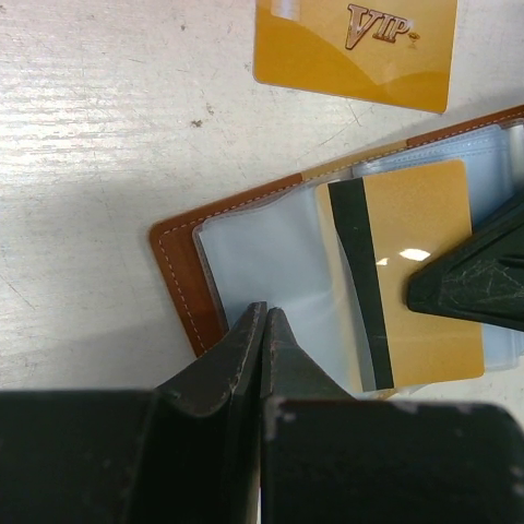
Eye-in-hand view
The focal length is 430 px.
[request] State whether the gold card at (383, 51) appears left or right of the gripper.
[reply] right
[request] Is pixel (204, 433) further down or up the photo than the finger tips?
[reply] down
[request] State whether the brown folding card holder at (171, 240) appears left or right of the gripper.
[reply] left
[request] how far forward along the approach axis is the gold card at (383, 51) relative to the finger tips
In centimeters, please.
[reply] 8.4
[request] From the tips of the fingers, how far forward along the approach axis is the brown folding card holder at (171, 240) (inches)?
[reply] 0.6
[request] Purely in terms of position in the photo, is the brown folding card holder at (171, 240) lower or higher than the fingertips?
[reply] higher
